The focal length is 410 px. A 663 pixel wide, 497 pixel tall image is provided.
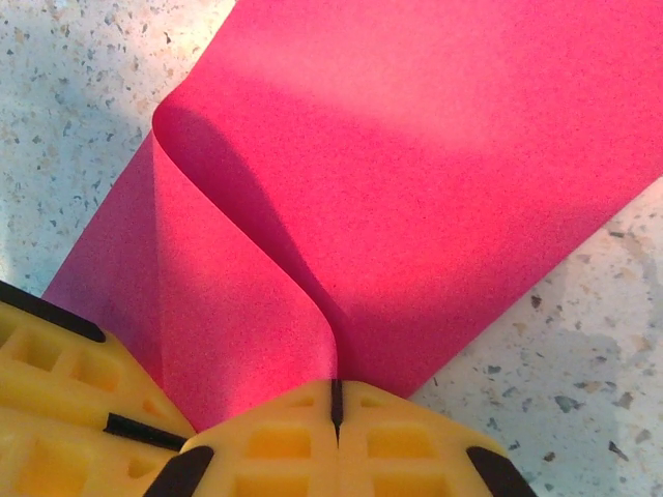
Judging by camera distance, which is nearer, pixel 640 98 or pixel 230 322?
pixel 640 98

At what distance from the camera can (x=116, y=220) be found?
113 mm

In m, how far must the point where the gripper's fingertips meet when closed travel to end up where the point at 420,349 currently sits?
0.023

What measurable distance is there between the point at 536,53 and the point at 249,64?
0.063m

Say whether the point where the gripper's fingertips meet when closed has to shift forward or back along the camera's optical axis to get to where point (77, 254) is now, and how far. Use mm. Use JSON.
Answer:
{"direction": "forward", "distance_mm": 26}

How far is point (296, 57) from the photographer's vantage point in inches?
3.66

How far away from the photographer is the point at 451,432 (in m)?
0.067

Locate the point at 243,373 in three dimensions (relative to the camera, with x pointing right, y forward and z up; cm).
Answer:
(-2.2, 9.8, -2.9)

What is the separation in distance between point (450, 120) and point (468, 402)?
59 millimetres

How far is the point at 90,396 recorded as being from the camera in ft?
0.271

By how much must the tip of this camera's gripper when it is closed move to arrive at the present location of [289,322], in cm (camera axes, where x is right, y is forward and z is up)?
(-1.1, 0.1, 1.8)

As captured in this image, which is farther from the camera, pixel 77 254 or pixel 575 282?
pixel 77 254

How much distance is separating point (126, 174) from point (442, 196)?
0.279 ft

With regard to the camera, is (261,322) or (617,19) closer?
(617,19)

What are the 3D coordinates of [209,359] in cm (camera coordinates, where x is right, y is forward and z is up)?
(-3.1, 10.1, -2.7)

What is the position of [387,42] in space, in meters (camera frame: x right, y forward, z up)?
(0.012, 0.086, 0.045)

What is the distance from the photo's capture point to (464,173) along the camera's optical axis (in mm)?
82

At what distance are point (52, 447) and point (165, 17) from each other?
0.104 m

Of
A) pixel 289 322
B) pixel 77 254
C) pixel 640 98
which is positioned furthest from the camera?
pixel 77 254

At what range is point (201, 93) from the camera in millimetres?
102

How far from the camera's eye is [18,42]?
0.126m

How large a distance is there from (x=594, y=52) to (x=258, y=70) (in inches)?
2.75

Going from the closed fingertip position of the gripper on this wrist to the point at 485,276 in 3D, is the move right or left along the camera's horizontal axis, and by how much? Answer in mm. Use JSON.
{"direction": "right", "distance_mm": 30}

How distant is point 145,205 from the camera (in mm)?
108

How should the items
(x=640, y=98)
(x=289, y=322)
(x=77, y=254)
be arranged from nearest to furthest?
(x=640, y=98)
(x=289, y=322)
(x=77, y=254)

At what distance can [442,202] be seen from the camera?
8.4 cm
